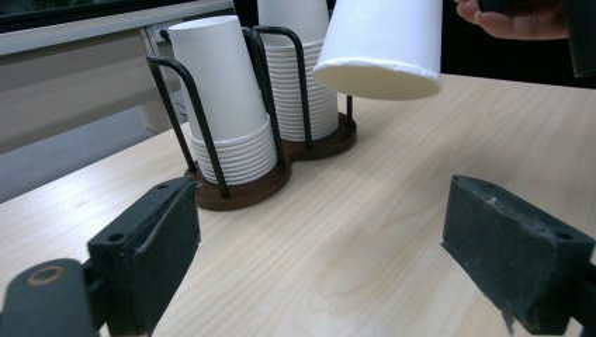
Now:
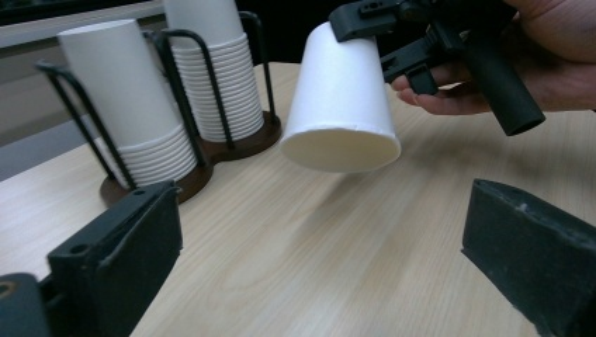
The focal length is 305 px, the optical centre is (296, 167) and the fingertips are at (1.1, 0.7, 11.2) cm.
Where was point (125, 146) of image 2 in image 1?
[219, 141]
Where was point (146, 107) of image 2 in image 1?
[241, 103]
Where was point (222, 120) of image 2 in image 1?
[305, 119]
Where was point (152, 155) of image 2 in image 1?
[241, 150]
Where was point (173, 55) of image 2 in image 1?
[265, 52]
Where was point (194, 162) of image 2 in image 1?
[275, 160]
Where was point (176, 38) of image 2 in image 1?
[269, 35]
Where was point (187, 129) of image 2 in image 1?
[272, 127]
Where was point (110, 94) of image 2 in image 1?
[210, 88]
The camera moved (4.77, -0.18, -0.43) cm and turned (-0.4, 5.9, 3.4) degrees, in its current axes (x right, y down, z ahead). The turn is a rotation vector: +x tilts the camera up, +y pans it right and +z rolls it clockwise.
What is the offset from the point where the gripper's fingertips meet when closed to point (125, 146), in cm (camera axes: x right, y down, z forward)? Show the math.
Same point in image 1: (219, 141)
Lens distortion: small
Corrected for the turn = (219, 141) rotated by (0.4, -5.9, -3.4) degrees = (183, 144)
Parallax in x = 183 - 125 = 58 px
Pixels from centre = 183 - 296 = -113 px
Depth = (focal length * move right - pixels from centre * move ahead) / parallax = (305 * 4.77 - (-113) * (-0.43)) / 58 = (1454.85 - 48.59) / 58 = 1406.26 / 58 = 24.2 cm
Right of the camera = (x - centre x) * depth / focal length = (125 - 296) * 24.2 / 305 = -13.6 cm
Down from the camera = (y - centre y) * depth / focal length = (146 - 167) * 24.2 / 305 = -1.7 cm
Offset = (right, down, depth) - fingertips = (-13.6, -1.7, 24.2) - (1.1, 0.7, 11.2) = (-14.7, -2.4, 13.0) cm
Between the fingers? no
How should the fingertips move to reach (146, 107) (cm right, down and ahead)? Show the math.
Same point in image 1: (241, 103)
Lens distortion: small
Corrected for the turn = (241, 103) rotated by (0.4, -5.9, -3.4) degrees = (204, 104)
Parallax in x = 204 - 146 = 58 px
Pixels from centre = 204 - 296 = -92 px
Depth = (focal length * move right - pixels from centre * move ahead) / parallax = (305 * 4.77 - (-92) * (-0.43)) / 58 = (1454.85 - 39.56) / 58 = 1415.29 / 58 = 24.4 cm
Right of the camera = (x - centre x) * depth / focal length = (146 - 296) * 24.4 / 305 = -12.0 cm
Down from the camera = (y - centre y) * depth / focal length = (107 - 167) * 24.4 / 305 = -4.8 cm
Offset = (right, down, depth) - fingertips = (-12.0, -4.8, 24.4) - (1.1, 0.7, 11.2) = (-13.1, -5.5, 13.2) cm
Between the fingers? no
